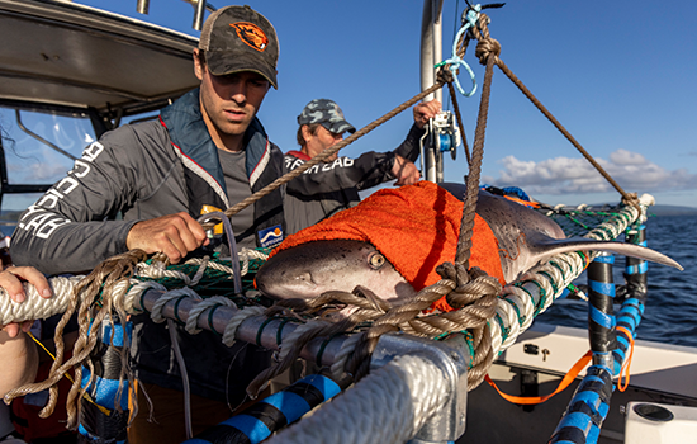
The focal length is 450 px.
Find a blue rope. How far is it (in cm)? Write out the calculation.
Pixel: (459, 60)
Edge pixels: (458, 90), (472, 6)
Span in the image = sqrt((472 - 458)^2 + (90 - 6)^2) = 85 px
Real span: about 25.4 cm
Depth = focal length * real span / span in the image = 450 * 25.4 / 85 = 134.5 cm
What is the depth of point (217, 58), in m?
1.532
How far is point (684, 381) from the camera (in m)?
1.705
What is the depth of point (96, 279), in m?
0.895
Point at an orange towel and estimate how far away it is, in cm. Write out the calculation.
Pixel: (411, 232)
Edge pixels: (292, 235), (497, 242)
Span in the image = sqrt((497 - 292)^2 + (242 - 235)^2) = 205 px
Real span: about 49.1 cm
Depth = focal length * real span / span in the image = 450 * 49.1 / 205 = 107.8 cm
